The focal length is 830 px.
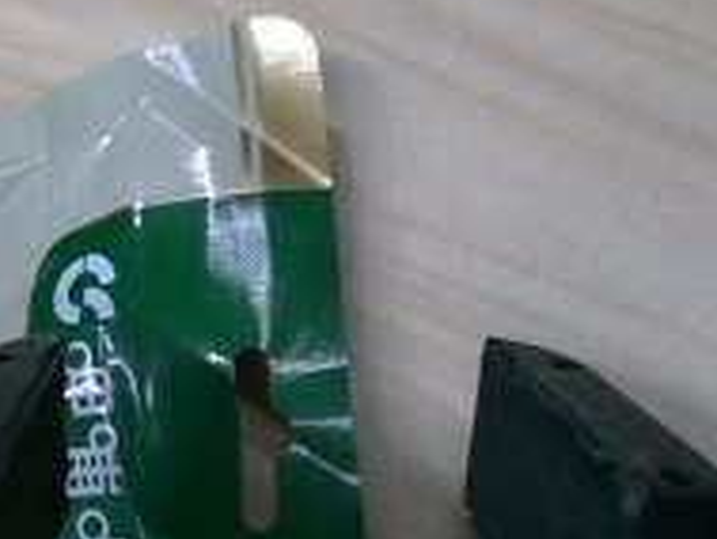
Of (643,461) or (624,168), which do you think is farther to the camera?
(624,168)

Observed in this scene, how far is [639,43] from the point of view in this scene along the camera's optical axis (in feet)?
0.453

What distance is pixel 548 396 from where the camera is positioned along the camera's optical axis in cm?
8.6

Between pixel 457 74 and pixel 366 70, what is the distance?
15 millimetres

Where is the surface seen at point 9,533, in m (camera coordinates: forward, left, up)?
(0.068, 0.031, -0.023)

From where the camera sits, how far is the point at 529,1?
143 millimetres

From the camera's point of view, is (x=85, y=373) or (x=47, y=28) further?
(x=47, y=28)

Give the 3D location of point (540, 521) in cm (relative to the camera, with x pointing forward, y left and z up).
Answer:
(8.5, -1.7, -2.5)

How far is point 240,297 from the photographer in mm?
115

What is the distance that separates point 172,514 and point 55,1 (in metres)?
0.104

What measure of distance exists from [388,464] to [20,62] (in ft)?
0.336

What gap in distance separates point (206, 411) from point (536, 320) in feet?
0.161

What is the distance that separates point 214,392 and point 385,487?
2.9 cm

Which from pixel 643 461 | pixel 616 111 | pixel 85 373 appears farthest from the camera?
pixel 616 111

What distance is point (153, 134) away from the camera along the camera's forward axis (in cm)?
12.6

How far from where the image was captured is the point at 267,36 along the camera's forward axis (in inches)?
5.15

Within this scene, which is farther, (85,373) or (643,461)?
(85,373)

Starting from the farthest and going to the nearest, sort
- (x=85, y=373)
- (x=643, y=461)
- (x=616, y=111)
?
(x=616, y=111) > (x=85, y=373) > (x=643, y=461)

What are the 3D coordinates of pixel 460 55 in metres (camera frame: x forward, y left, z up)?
(0.141, -0.015, 0.034)

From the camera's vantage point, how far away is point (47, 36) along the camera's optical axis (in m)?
0.154

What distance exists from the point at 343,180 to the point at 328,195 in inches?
0.62

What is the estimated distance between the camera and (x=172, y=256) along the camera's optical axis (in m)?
0.117

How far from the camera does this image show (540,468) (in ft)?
0.278
